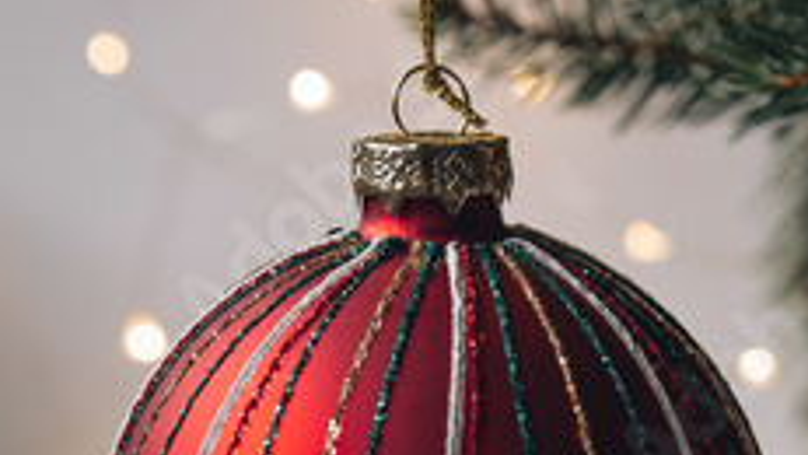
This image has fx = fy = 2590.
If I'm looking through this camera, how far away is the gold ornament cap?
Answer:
Approx. 31.4 cm.
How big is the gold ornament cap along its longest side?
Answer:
Approx. 1.9 cm.
